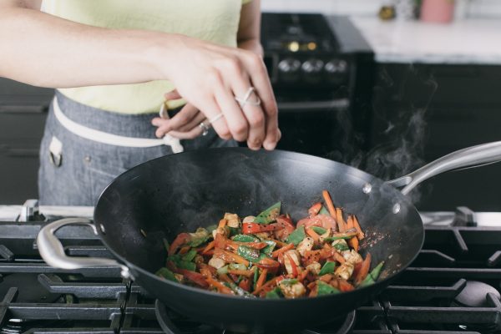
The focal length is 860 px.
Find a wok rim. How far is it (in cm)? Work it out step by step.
Location: (265, 300)
Endpoints: (98, 232), (423, 237)
Apparent span = sqrt((423 - 98)**2 + (237 - 232)**2) = 325 px
Actual span ~ 32.4 cm
Depth = focal length * actual span / apparent span = 860 * 32.4 / 325 = 85.7 cm
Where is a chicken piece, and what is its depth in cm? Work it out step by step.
Location: (292, 289)
Endpoints: (278, 286), (306, 291)
Apparent span = sqrt((306 - 278)**2 + (291 - 286)**2) = 28 px
Actual span ~ 3.1 cm
Depth = focal length * actual span / apparent span = 860 * 3.1 / 28 = 95.2 cm
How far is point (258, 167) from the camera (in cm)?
108.6
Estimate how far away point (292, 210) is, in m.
1.098
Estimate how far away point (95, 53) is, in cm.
92.5
